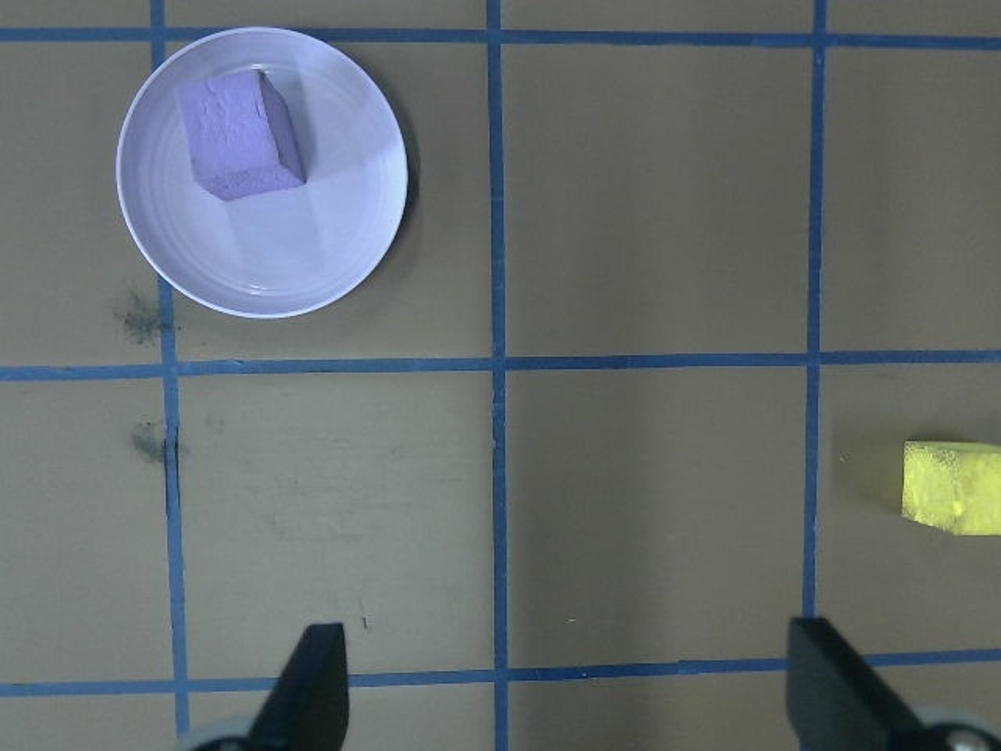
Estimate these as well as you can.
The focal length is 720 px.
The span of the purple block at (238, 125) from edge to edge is 3 in.
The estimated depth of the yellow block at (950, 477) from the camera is 20 in.
